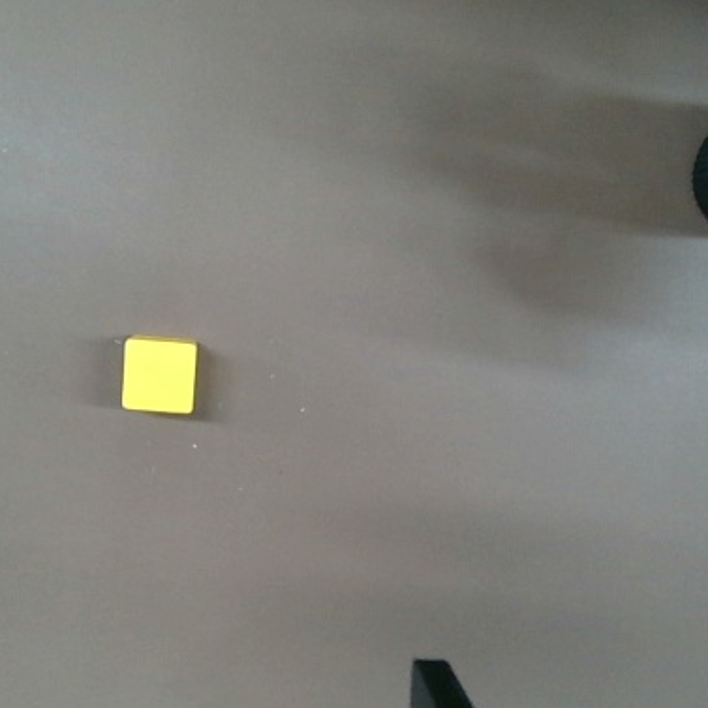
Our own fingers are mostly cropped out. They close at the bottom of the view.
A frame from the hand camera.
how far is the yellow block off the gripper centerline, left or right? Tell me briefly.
Estimate: 2.0 inches to the left.
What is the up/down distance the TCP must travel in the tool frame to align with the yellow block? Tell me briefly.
2.1 inches up relative to the gripper axis.
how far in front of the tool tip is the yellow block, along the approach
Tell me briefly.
Approx. 13.9 inches.
